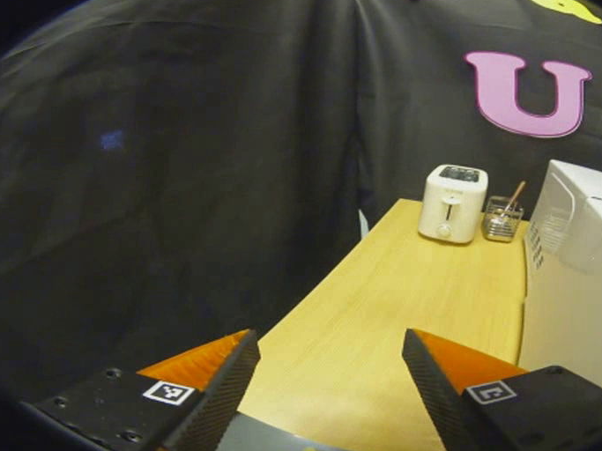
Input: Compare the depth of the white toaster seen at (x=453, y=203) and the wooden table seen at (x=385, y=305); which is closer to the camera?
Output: the wooden table
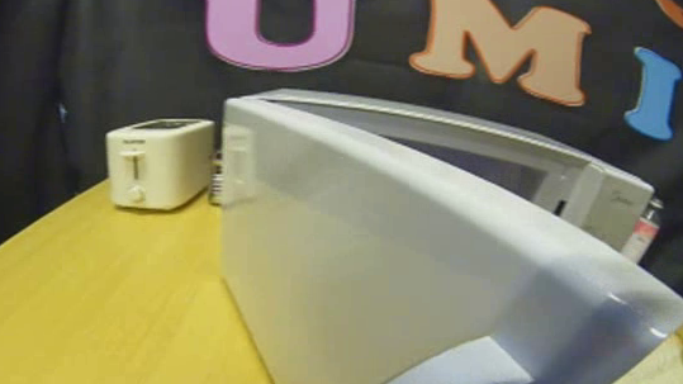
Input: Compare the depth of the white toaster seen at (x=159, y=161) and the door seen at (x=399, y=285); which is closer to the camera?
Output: the door
